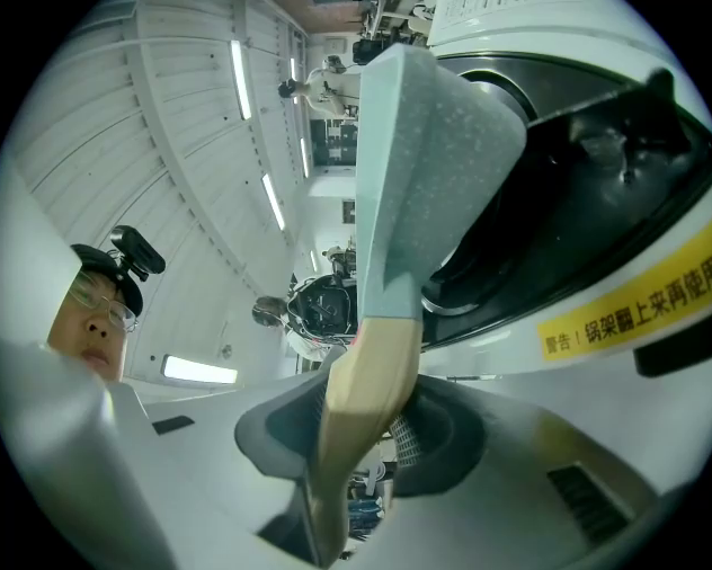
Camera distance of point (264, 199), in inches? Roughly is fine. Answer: 133 in
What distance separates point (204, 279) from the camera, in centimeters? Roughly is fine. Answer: 195 cm
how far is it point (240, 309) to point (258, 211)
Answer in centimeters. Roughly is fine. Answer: 206 cm
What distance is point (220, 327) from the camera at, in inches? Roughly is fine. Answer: 88 in
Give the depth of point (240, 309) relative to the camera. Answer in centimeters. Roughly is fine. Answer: 282 cm
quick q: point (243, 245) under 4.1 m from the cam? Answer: Yes
